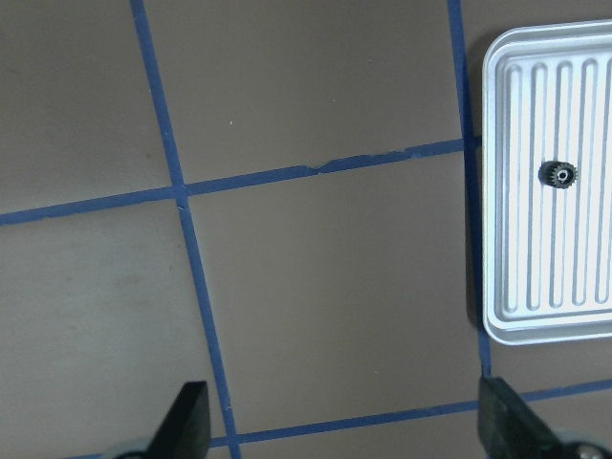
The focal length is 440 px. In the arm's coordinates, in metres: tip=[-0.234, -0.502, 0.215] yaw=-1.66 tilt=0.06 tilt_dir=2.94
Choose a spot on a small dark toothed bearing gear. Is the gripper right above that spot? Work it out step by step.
Small dark toothed bearing gear: at (557, 174)
Spot straight below the gripper: (324, 257)
Gap right in the image ~ 0.190 m
Gap up in the image ~ 0.068 m
Image right, in the arm's axes = (cos(yaw), sin(yaw)) = (cos(-1.66), sin(-1.66)) = (-0.089, -0.996)
Image up, in the arm's axes = (-sin(yaw), cos(yaw)) = (0.996, -0.089)
Move = gap right * image right + gap up * image up = 0.190 * (-0.089, -0.996) + 0.068 * (0.996, -0.089) = (0.051, -0.195) m
New position = tip + move = (-0.234, -0.502) + (0.051, -0.195) = (-0.183, -0.697) m
Distance to move = sqrt(0.051**2 + (-0.195)**2) = 0.202 m
Lined up (within 0.02 m)? 0.202 >= 0.02, so no
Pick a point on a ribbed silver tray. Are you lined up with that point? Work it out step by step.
Ribbed silver tray: at (547, 74)
Spot straight below the gripper: (324, 257)
Gap right in the image ~ 0.178 m
Gap up in the image ~ 0.147 m
Image right, in the arm's axes = (cos(yaw), sin(yaw)) = (cos(-1.66), sin(-1.66)) = (-0.089, -0.996)
Image up, in the arm's axes = (-sin(yaw), cos(yaw)) = (0.996, -0.089)
Move = gap right * image right + gap up * image up = 0.178 * (-0.089, -0.996) + 0.147 * (0.996, -0.089) = (0.131, -0.190) m
New position = tip + move = (-0.234, -0.502) + (0.131, -0.190) = (-0.103, -0.692) m
Distance to move = sqrt(0.131**2 + (-0.190)**2) = 0.231 m
Lined up (within 0.02 m)? 0.231 >= 0.02, so no
